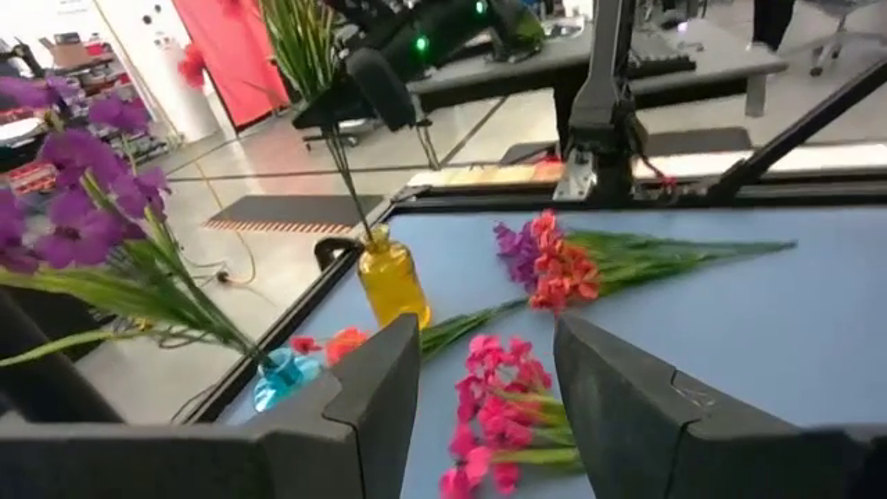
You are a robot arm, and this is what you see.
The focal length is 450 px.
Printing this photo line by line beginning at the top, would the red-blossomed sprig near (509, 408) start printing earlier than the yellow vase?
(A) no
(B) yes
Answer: (A) no
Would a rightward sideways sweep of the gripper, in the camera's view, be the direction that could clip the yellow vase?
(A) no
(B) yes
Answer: (A) no
